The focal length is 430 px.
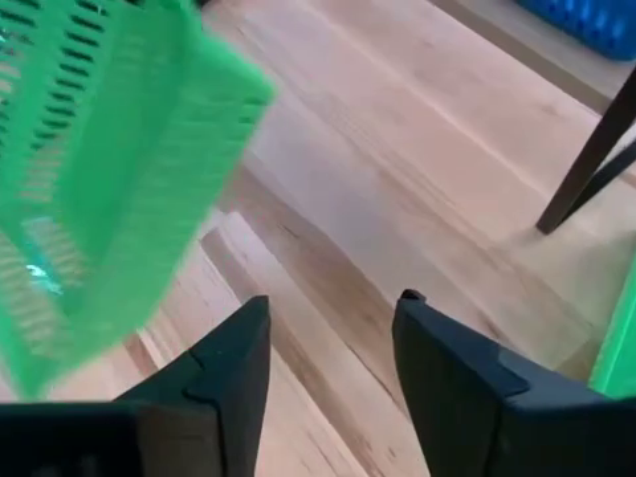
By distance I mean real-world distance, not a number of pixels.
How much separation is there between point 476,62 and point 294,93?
0.161 metres

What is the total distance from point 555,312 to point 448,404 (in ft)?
0.853

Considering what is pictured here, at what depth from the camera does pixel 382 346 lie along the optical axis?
31.5 cm

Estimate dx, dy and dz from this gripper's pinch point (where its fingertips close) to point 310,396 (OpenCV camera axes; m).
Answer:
(-0.011, 0.097, 0.205)

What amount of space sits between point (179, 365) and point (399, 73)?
14.68 inches

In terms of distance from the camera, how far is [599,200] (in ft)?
1.029

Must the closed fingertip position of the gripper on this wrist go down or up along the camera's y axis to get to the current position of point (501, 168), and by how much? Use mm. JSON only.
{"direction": "up", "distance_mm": 72}

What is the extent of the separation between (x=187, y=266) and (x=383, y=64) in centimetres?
25.4

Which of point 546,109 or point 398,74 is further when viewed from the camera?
point 398,74

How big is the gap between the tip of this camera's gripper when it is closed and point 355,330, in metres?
0.220

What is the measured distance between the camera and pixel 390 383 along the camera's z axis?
0.306 meters

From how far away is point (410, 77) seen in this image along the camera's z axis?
0.383 m

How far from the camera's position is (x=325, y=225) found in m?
0.356

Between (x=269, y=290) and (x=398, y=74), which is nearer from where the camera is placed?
(x=269, y=290)

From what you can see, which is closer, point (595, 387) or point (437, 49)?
point (595, 387)

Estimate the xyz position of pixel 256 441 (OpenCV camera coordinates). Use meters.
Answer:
(-0.013, 0.042, 0.087)

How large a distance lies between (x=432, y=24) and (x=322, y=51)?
4.04 inches

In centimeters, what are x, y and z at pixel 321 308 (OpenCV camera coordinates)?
(0.2, 5.4, 33.5)

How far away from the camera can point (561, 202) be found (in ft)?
0.881

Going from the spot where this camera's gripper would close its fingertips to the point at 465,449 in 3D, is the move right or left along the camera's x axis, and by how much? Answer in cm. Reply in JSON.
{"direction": "right", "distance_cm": 1.9}

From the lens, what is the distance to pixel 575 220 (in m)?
0.313

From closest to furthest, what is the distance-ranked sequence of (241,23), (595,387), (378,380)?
1. (595,387)
2. (378,380)
3. (241,23)

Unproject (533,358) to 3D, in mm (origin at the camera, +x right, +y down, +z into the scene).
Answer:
(143, 80, 291)

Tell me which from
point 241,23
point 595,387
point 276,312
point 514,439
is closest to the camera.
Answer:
point 514,439

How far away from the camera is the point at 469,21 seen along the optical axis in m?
0.218

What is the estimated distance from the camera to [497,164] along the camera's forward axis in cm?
33.9

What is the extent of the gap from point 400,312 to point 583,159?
17.7 centimetres
